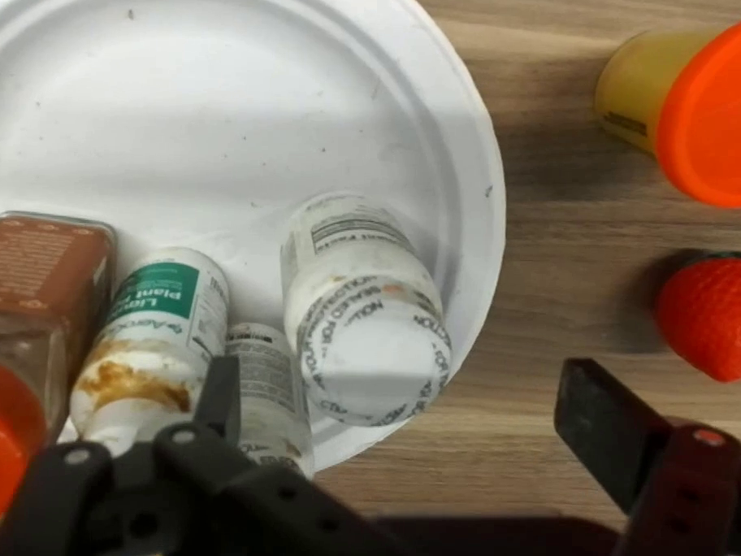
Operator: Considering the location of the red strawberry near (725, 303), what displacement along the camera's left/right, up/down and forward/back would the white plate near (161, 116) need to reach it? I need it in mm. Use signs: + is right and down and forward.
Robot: (197, 64, 8)
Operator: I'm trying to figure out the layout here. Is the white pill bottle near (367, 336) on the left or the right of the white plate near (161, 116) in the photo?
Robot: right
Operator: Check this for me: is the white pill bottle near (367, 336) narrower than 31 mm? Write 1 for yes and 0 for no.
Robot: 0
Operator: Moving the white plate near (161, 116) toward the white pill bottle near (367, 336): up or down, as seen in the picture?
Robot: down
